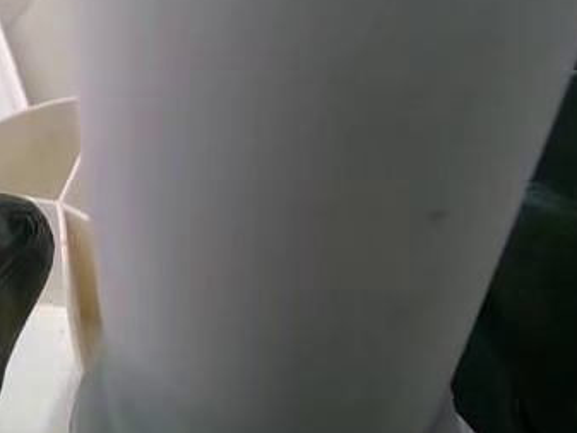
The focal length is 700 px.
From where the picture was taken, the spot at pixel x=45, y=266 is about 9.0 cm away.
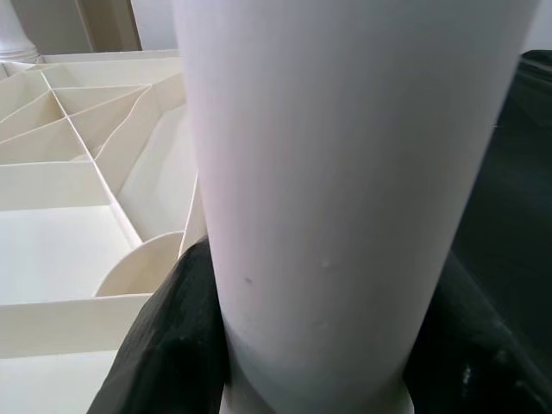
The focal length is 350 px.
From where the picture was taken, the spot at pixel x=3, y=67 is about 41.7 cm away.
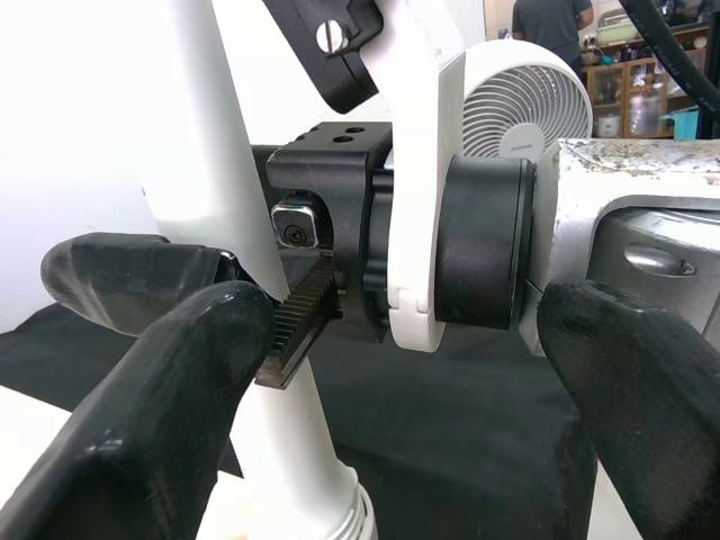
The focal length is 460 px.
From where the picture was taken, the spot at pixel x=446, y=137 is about 10.5 cm away.
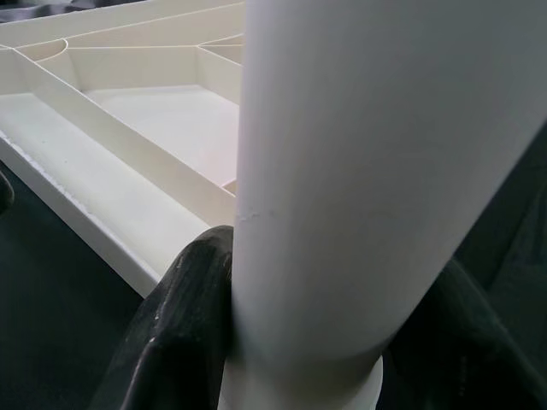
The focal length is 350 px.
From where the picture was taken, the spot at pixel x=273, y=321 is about 5.8 cm away.
